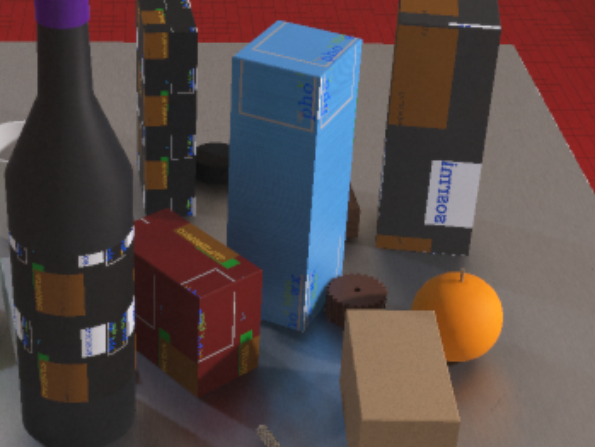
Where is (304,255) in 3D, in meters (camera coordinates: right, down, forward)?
(0.005, 0.022, 0.957)

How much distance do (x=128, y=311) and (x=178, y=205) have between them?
0.28 m

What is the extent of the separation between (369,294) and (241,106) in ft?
0.59

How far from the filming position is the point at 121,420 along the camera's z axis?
34.44 inches

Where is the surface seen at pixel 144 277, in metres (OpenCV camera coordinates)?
(-0.105, 0.037, 0.920)

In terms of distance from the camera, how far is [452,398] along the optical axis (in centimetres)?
83.6

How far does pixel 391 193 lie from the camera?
106.8cm

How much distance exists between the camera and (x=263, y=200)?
950 millimetres

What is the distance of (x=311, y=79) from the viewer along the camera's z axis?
2.911 feet

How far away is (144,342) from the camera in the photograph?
949mm

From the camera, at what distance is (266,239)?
965mm

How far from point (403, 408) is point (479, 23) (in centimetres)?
32.0

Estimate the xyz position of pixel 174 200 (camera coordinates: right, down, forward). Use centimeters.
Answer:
(-10.1, -1.9, 111.1)

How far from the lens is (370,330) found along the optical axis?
0.89 meters

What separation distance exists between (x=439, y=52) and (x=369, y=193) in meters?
0.20

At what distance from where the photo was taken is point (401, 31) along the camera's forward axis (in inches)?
39.23
